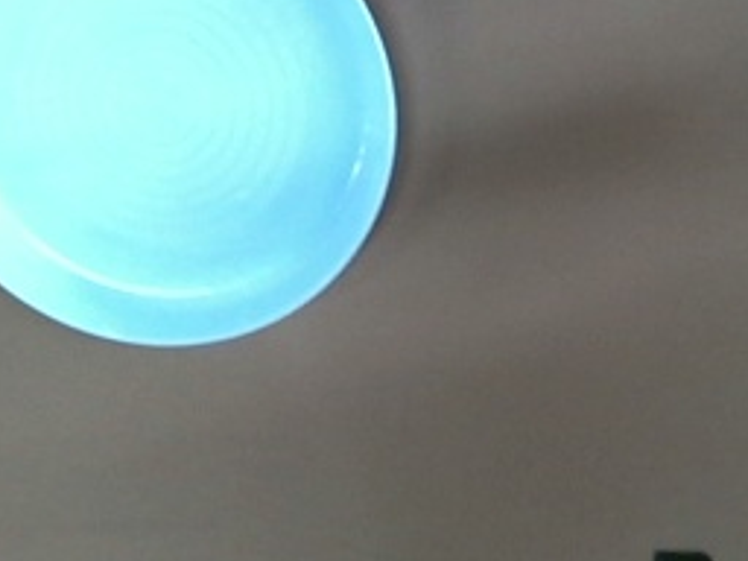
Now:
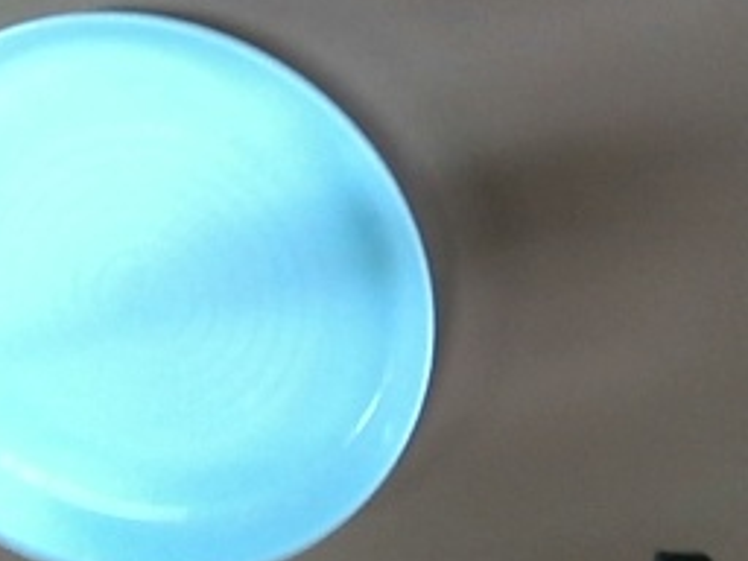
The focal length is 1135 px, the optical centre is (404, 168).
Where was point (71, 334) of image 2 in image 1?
[97, 140]
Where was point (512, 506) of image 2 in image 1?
[458, 289]
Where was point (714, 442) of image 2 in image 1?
[622, 235]
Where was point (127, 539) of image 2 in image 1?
[140, 314]
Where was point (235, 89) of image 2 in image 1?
out of view
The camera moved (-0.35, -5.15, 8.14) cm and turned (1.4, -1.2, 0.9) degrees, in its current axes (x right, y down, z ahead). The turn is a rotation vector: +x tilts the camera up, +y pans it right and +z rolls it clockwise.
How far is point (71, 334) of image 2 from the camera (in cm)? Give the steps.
In image 1: (97, 140)
Lens distortion: small
Corrected for the turn = (97, 140) rotated by (-1.4, 1.2, -0.9) degrees = (122, 172)
Parallax in y = 172 − 334 = -162 px
Pixels from centre = 172 − 168 = 4 px
Depth = (focal length × move down − pixels from centre × move ahead) ÷ parallax = (1135 × (-5.15) − 4 × 8.14) ÷ (-162) = (-5845.25 − 32.56) ÷ (-162) = -5877.81 ÷ (-162) = 36.3 cm
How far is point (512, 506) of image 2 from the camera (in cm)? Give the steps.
In image 1: (458, 289)
Lens distortion: small
Corrected for the turn = (458, 289) rotated by (-1.4, 1.2, -0.9) degrees = (484, 316)
Parallax in y = 316 − 506 = -190 px
Pixels from centre = 316 − 168 = 148 px
Depth = (focal length × move down − pixels from centre × move ahead) ÷ parallax = (1135 × (-5.15) − 148 × 8.14) ÷ (-190) = (-5845.25 − 1204.72) ÷ (-190) = -7049.97 ÷ (-190) = 37.1 cm
